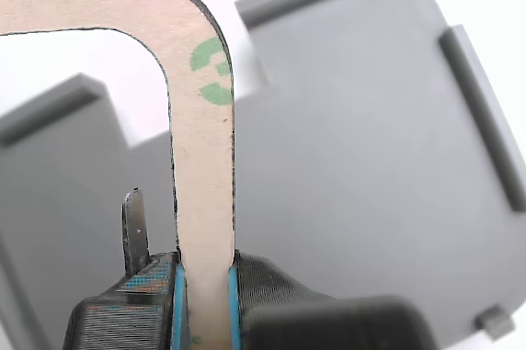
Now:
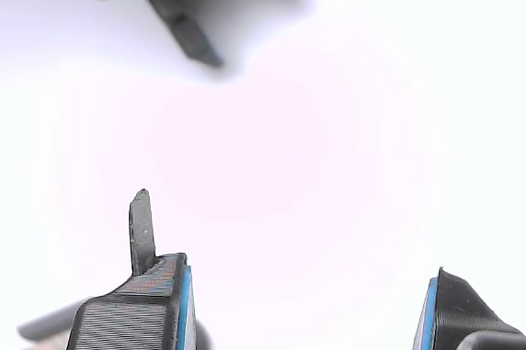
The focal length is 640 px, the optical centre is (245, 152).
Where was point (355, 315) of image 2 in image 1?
out of view
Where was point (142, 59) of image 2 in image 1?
out of view
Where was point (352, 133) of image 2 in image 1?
out of view
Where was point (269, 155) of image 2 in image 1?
out of view
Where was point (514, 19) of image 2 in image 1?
out of view
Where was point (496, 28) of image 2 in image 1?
out of view
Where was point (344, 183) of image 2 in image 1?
out of view
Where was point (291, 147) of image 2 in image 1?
out of view
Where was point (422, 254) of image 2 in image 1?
out of view
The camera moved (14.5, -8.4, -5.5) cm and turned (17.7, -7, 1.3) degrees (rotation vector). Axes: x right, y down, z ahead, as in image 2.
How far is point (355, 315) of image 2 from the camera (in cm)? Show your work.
In image 1: out of view, so can't triangulate
Depth: about 35.1 cm
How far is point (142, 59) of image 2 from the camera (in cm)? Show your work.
In image 1: out of view, so can't triangulate
Depth: about 45.1 cm
